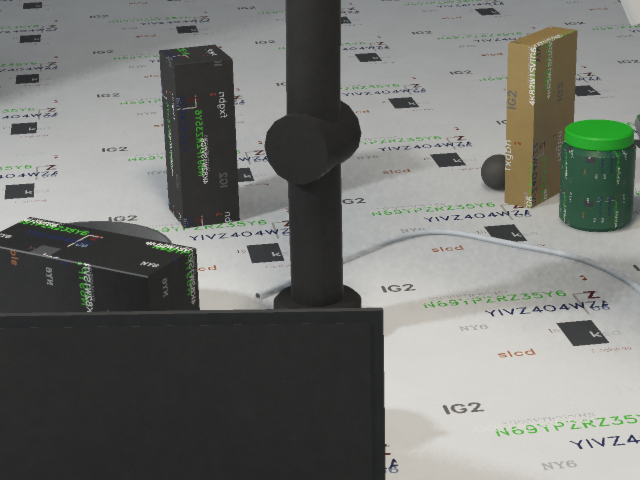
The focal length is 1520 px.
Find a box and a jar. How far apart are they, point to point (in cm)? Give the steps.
Box: at (200, 135), depth: about 168.8 cm
Jar: at (597, 175), depth: about 165.0 cm
Difference in the image plane: about 43.7 cm
Depth difference = 168.8 - 165.0 = 3.8 cm
Total distance = sqrt(difference in the image plane^2 + depth difference^2) = sqrt(43.7^2 + 3.8^2) = 43.9 cm
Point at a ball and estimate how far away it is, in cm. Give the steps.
Location: (494, 172)
Edges: (492, 188), (493, 155)
Span in the image = sqrt((493 - 492)^2 + (188 - 155)^2) = 33 px
Real span: about 3.9 cm
Depth = focal length * real span / span in the image = 1520 * 3.9 / 33 = 179.6 cm
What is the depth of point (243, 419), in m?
1.016
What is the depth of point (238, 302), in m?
1.521
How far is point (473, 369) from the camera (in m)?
1.368
